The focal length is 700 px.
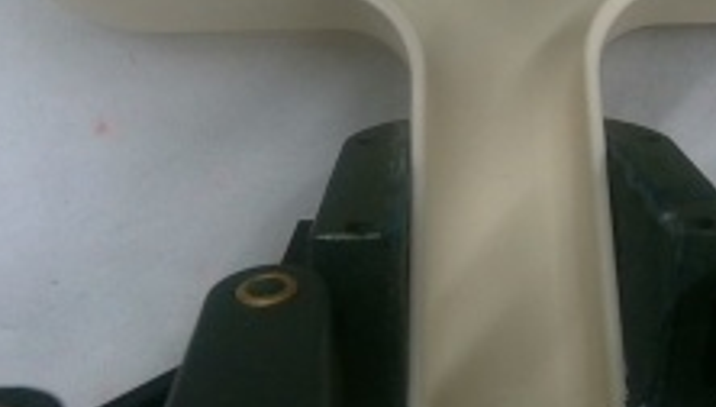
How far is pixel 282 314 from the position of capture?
0.07m

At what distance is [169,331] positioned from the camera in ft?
0.40

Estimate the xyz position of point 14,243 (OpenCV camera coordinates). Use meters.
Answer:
(-0.058, 0.007, 0.128)

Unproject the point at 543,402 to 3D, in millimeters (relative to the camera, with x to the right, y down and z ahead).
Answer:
(25, 27, 91)

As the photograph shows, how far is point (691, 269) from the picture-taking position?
6.5cm

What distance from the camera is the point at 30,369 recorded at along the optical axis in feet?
0.41

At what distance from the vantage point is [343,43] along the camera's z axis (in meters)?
0.12

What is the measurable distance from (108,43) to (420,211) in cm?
7.5

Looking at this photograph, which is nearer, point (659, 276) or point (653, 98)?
point (659, 276)

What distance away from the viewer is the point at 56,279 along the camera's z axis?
12.6 cm

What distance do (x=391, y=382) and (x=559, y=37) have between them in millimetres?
57

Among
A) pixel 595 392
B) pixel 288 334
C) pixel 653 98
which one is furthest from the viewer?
pixel 653 98

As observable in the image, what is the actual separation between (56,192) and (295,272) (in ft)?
0.24

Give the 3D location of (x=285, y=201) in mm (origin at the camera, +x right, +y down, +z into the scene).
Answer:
(-12, 0, 121)

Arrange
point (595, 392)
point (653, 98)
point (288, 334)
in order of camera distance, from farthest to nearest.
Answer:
point (653, 98)
point (595, 392)
point (288, 334)

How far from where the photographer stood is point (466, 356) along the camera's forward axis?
94 millimetres

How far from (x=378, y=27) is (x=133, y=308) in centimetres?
6.3

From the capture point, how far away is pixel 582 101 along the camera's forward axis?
9.1cm

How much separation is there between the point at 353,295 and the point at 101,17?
6.1 cm

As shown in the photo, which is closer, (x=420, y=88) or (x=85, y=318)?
(x=420, y=88)

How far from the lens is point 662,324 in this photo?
68 millimetres

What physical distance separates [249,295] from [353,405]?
0.02 metres
